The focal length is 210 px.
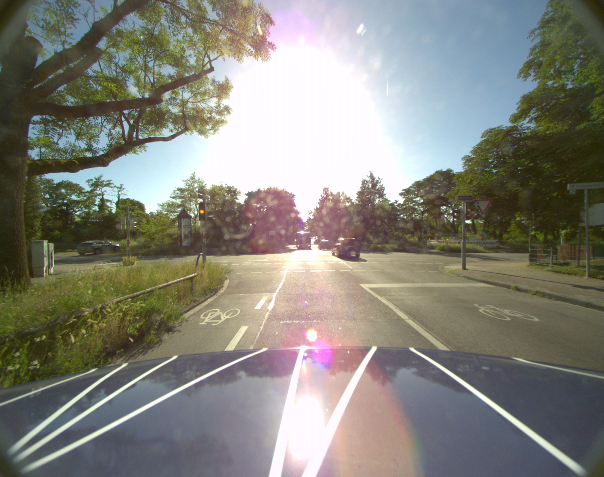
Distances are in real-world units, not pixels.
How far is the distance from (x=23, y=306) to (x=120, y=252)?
30039mm

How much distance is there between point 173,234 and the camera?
34.9m

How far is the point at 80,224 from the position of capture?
114ft

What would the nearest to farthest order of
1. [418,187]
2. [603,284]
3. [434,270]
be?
[603,284] < [434,270] < [418,187]

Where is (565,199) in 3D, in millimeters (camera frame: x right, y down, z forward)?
(10487, -1653, 8464)

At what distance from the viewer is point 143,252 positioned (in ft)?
78.1

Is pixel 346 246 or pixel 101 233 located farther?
pixel 101 233

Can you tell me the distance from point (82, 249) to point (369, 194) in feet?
147

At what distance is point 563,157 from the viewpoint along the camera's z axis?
8.35 m

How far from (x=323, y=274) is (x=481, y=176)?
9766 mm

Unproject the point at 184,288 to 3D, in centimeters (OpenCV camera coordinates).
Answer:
(-320, 130, 573)

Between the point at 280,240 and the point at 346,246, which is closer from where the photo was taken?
the point at 346,246

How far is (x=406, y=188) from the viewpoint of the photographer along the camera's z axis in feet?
150

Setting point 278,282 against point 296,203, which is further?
point 296,203

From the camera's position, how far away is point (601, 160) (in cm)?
793

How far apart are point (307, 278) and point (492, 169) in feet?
39.4

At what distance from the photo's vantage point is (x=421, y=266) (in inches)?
438

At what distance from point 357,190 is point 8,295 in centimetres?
4885

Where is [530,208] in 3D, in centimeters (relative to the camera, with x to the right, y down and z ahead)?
(1011, -145, 946)

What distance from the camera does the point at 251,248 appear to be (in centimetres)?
2565

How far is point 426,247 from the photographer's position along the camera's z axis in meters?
26.0

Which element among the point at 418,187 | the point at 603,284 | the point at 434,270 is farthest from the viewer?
the point at 418,187

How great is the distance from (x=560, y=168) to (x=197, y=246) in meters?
34.2
